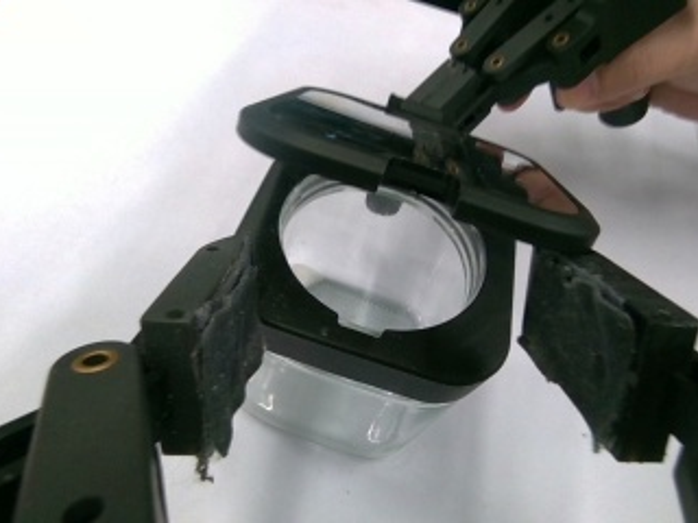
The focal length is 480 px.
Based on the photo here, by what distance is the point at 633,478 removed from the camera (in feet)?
0.616

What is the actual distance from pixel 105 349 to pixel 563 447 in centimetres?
18.1

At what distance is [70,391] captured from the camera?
6.4cm

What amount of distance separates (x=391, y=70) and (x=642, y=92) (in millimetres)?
163

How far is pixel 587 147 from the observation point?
31.3 cm

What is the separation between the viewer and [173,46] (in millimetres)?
295

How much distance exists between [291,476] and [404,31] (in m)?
0.320

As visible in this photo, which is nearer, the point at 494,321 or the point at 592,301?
the point at 592,301

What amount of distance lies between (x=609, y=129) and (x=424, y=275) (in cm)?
20.4

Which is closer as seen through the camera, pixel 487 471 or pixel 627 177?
pixel 487 471

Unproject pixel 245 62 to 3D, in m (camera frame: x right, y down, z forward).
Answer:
(-0.066, -0.127, 0.299)

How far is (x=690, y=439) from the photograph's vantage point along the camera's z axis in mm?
67

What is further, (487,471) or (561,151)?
(561,151)

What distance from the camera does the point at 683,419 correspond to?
0.224 feet

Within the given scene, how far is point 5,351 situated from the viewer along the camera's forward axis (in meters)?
0.171

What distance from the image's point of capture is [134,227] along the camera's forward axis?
212mm

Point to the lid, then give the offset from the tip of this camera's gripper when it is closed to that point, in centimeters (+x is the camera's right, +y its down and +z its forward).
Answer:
(406, 153), offset (0.6, -3.0, 1.2)

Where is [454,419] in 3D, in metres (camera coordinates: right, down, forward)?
(0.042, 0.063, 0.188)
